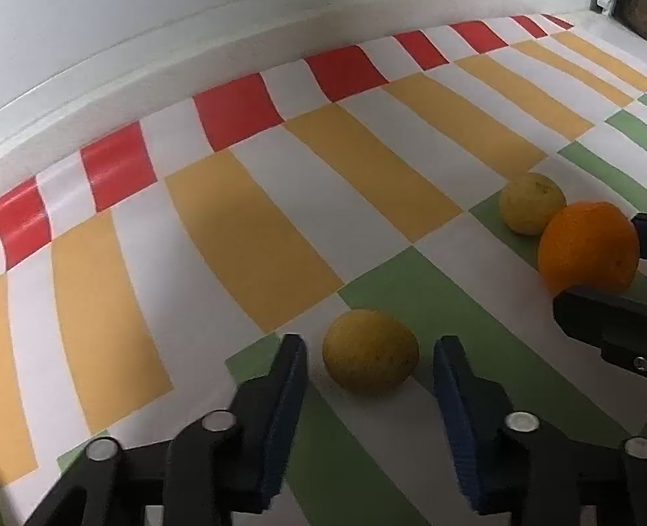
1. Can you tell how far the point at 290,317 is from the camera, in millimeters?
143 millimeters.
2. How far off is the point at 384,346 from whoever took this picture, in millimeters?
110 millimeters.
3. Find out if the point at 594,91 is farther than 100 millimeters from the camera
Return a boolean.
True
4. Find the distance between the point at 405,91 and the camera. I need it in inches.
9.1 inches.
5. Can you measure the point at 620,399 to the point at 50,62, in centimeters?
29.7 centimeters.
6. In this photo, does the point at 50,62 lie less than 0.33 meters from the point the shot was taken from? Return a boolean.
True
